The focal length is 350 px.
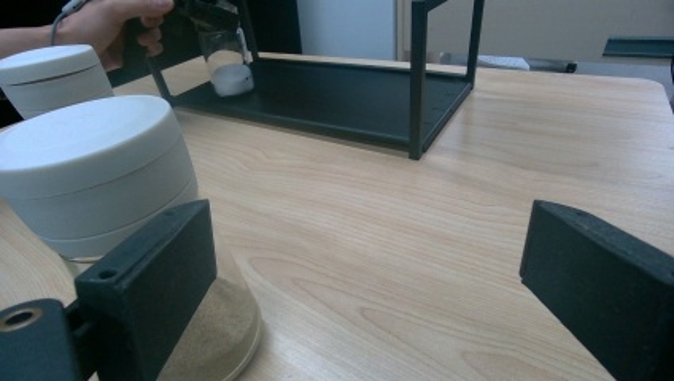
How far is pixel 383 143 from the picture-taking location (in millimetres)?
390

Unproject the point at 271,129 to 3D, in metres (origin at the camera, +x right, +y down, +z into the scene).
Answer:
(-0.086, -0.080, 0.452)

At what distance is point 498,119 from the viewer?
0.433 metres

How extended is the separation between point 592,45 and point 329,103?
4.597ft

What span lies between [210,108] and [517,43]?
143.0cm

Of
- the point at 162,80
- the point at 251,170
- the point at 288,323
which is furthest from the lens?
the point at 162,80

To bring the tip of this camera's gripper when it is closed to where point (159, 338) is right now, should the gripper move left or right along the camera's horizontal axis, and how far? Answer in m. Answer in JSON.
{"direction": "left", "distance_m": 0.044}

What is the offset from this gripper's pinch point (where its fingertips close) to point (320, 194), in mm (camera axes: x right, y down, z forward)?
(-24, -3, 215)

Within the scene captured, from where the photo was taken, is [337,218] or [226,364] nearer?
[226,364]

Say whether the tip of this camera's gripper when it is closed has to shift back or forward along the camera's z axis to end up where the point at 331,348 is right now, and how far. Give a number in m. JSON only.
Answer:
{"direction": "forward", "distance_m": 0.090}

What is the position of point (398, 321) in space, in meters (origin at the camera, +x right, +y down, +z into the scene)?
(0.038, 0.081, 0.214)

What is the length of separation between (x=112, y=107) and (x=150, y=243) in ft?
0.285

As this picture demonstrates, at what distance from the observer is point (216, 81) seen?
1.700ft

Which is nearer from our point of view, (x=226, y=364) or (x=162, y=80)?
(x=226, y=364)

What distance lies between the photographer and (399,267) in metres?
0.249

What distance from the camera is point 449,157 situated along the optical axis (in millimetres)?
369

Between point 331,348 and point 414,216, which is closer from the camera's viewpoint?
point 331,348

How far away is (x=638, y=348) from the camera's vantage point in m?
0.064

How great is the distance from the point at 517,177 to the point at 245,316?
0.279 meters

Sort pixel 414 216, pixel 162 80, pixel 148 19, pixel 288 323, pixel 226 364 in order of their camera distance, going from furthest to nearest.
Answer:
pixel 162 80, pixel 148 19, pixel 414 216, pixel 288 323, pixel 226 364

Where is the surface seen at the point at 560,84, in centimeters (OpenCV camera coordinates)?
(33.6, -16.0, 51.7)

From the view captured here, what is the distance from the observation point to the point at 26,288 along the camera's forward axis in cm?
25.4

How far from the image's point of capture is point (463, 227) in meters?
0.279

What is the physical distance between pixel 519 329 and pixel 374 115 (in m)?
0.299

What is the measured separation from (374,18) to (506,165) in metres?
1.367

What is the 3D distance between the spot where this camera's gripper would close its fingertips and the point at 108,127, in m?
0.089

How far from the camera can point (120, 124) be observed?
0.116 meters
